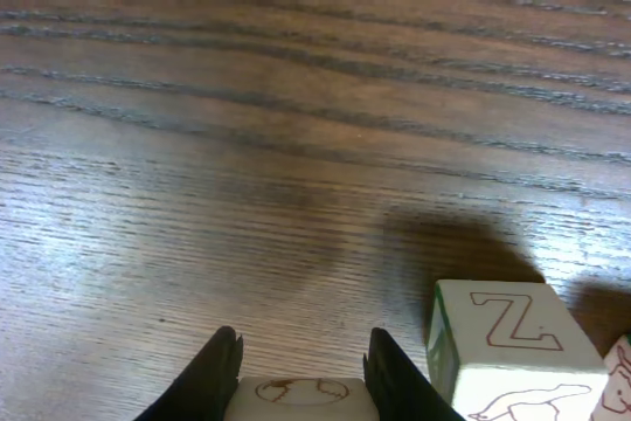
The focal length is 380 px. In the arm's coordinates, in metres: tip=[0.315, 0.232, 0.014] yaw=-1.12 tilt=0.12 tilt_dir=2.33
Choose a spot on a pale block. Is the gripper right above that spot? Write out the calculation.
Pale block: pixel (299, 397)
Spot straight below the gripper: (300, 348)
Offset right in the picture ≈ 0.001 m
Offset up in the picture ≈ 0.000 m
Picture right, in the arm's axes = (cos(yaw), sin(yaw)) = (cos(-1.12), sin(-1.12)) = (0.436, -0.900)
Picture up, in the arm's axes = (-sin(yaw), cos(yaw)) = (0.900, 0.436)
Move = offset right × picture right + offset up × picture up = 0.001 × (0.436, -0.900) + 0.000 × (0.900, 0.436) = (0.000, -0.001) m
New position = tip + move = (0.315, 0.232) + (0.000, -0.001) = (0.315, 0.231) m
Length of the move = √(0.000² + (-0.001)²) = 0.001 m
Lined up (within 0.02 m)? 0.001 < 0.02, so yes
